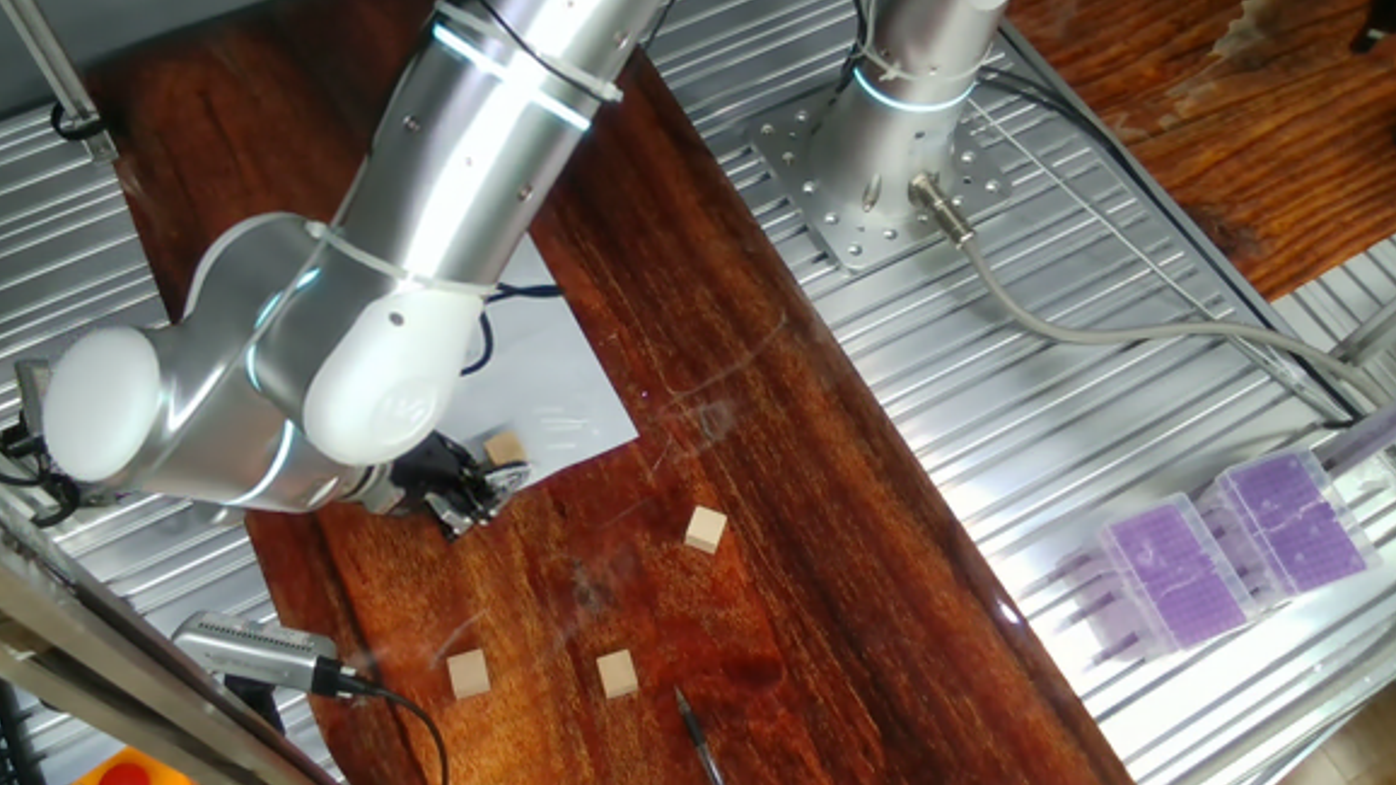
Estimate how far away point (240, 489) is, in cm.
74.0
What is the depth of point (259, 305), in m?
0.647
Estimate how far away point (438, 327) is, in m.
0.627
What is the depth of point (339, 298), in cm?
62.2
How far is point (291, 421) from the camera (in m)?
0.762
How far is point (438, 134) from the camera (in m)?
0.598
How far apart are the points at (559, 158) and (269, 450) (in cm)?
28.6
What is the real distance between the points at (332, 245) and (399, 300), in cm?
9.9
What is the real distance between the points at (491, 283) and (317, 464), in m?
0.226
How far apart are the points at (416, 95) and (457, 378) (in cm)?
16.5
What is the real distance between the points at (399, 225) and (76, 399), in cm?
21.1
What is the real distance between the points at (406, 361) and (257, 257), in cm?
12.4
